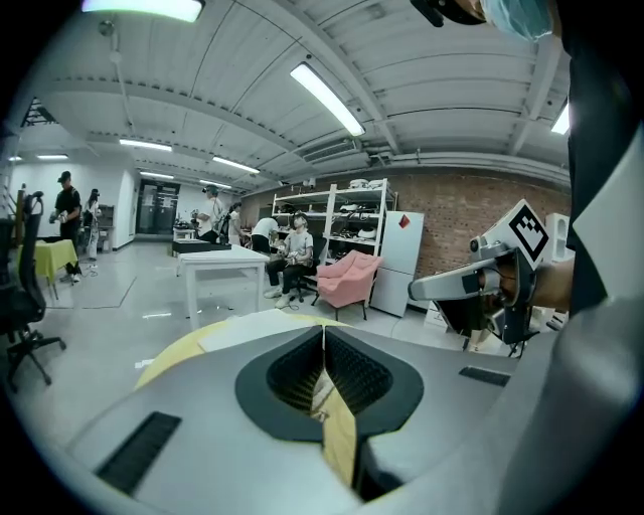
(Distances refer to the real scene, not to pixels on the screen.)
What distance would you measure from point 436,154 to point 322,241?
2645 millimetres

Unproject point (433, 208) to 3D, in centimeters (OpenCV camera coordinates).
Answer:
(204.0, -84.1, 243.0)

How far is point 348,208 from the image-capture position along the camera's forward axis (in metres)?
2.75

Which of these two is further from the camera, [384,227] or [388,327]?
[384,227]

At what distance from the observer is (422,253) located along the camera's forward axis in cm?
252.1

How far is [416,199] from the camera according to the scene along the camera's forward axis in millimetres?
2617

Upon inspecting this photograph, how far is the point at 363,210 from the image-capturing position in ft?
8.40

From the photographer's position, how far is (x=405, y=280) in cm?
210.6

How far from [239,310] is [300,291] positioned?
100.0 centimetres

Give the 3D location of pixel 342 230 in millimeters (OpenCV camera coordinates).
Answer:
(364, -444, 2916)

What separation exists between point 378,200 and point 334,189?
0.91 m

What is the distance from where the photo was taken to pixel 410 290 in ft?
0.53

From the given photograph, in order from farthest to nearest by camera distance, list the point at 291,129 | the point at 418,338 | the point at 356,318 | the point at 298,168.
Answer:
the point at 298,168 → the point at 291,129 → the point at 356,318 → the point at 418,338

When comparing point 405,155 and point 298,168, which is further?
point 298,168

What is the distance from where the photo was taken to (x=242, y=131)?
2.54 metres

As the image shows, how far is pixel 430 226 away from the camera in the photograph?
2461 mm

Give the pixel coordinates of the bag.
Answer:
(253, 325)

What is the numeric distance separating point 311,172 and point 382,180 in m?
2.60
